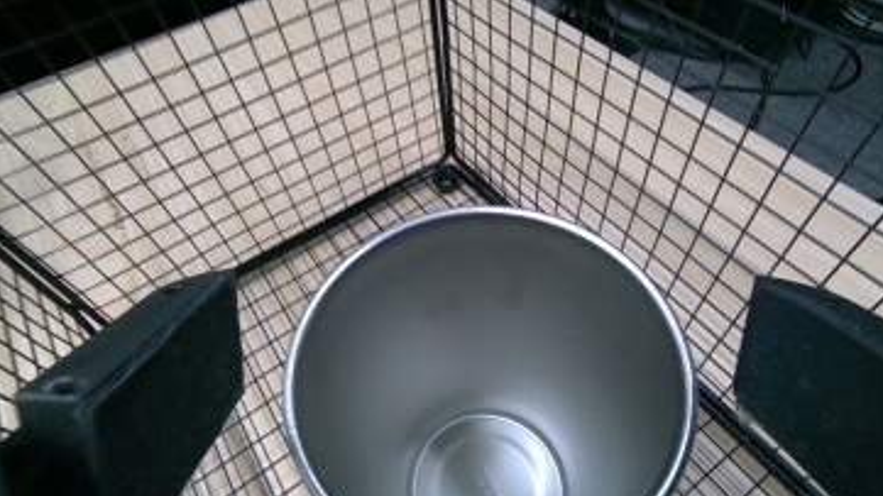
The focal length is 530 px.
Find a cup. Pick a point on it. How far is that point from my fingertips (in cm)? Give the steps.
Where the fingertips would meet: at (476, 282), depth: about 11.2 cm
Cup: at (480, 362), depth: about 19.2 cm
Ahead = object depth - fingertip depth = 19.2 - 11.2 = 8.0 cm
Right of the fingertips: about 0.8 cm
Down from the fingertips: about 3.4 cm
Total distance = sqrt(ahead^2 + right^2 + down^2) = sqrt(8.0^2 + 0.8^2 + 3.4^2) = 8.7 cm
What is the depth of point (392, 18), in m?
0.425
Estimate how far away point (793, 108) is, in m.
1.270
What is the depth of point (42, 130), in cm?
37.4
